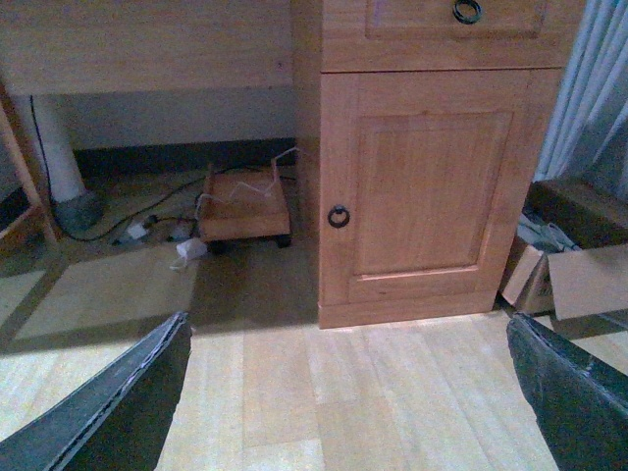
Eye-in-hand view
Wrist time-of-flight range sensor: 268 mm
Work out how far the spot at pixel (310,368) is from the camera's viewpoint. 788mm.
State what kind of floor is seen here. Light wood flooring
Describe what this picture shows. A wooden desk with a cabinet door and drawer stands on a light wood floor, with cables and a small wooden object underneath and an open cardboard box to its right.
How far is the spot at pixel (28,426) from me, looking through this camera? 62mm.
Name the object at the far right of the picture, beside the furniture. An open cardboard box
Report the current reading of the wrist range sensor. The wrist range sensor reads 268 mm.
